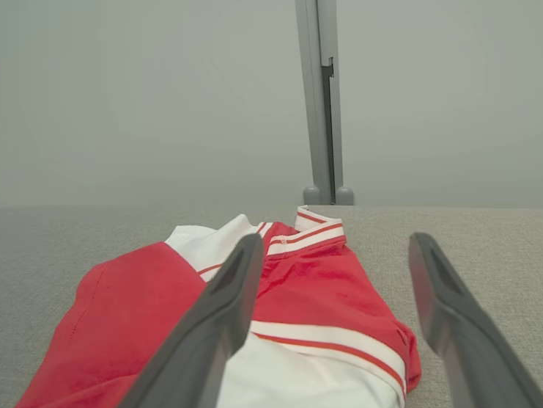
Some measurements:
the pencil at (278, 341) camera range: not in frame
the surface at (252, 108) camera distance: 756 mm
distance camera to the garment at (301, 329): 228 mm
